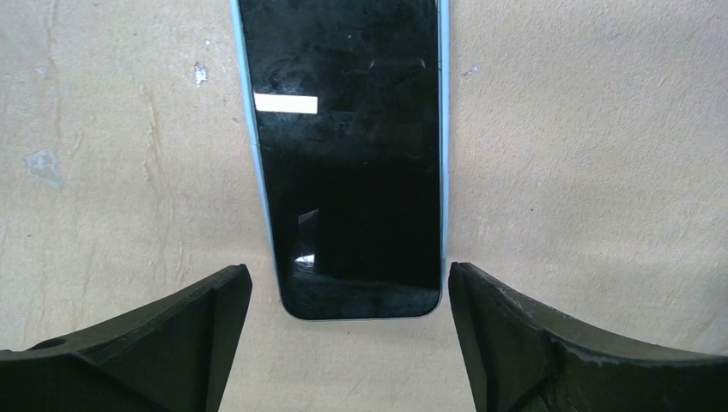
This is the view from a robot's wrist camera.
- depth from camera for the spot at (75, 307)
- It's roughly 0.19 meters from the lens.
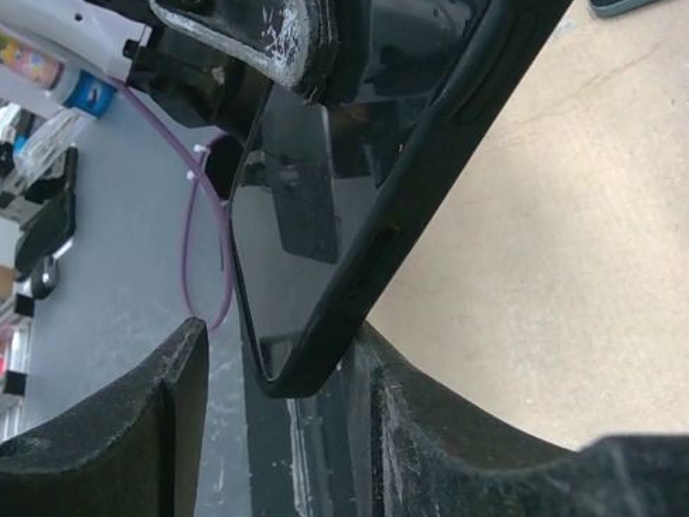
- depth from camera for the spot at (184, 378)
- It's roughly 0.10 meters from the lens.
